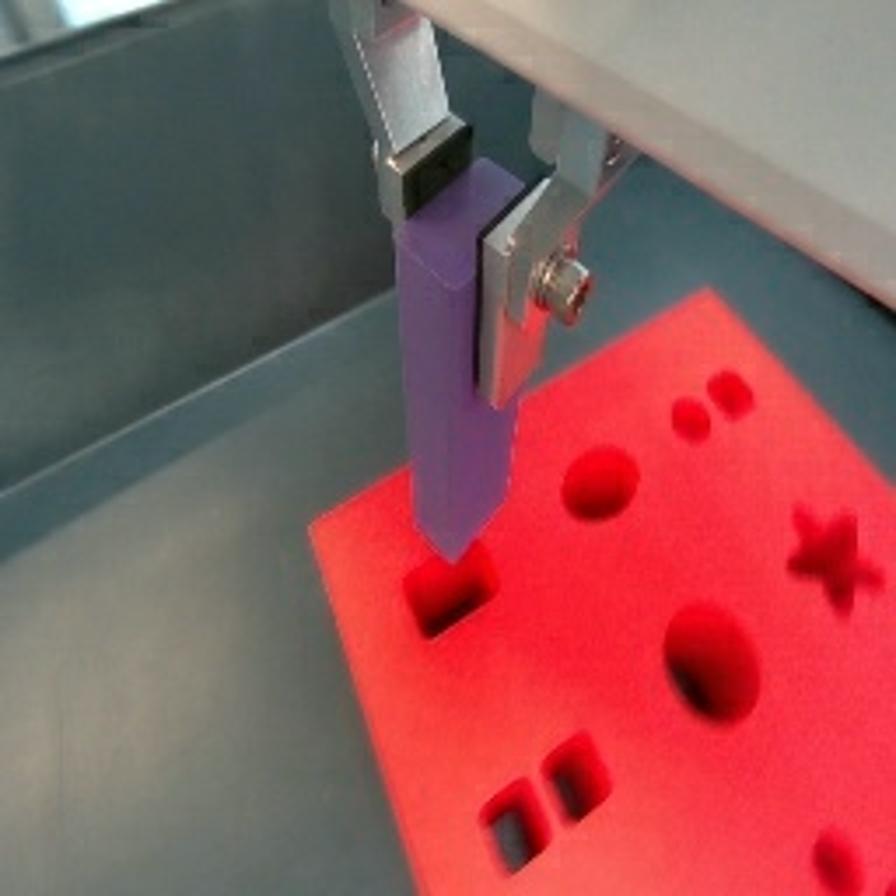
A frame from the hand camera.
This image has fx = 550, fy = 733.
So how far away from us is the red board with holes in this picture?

approximately 24.1 centimeters

